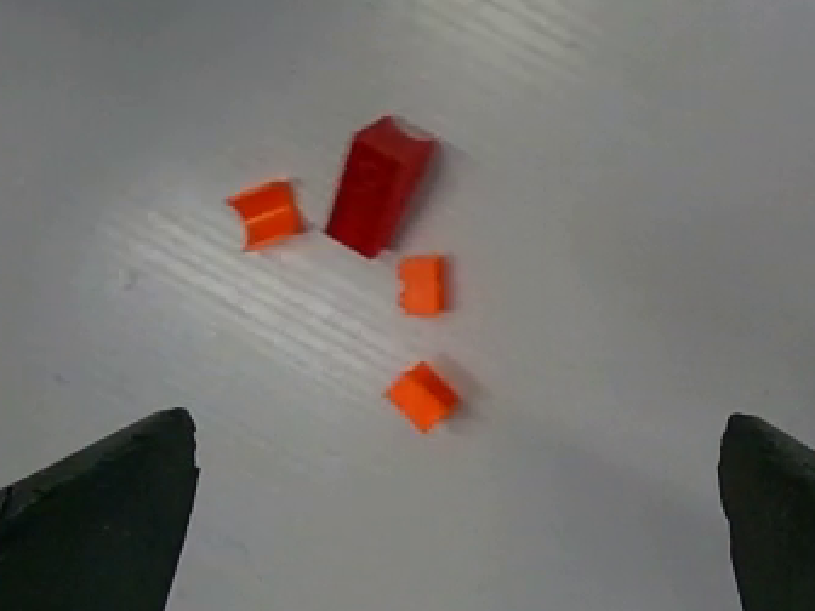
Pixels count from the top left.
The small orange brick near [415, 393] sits 25 centimeters from the camera.
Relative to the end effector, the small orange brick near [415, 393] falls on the left.
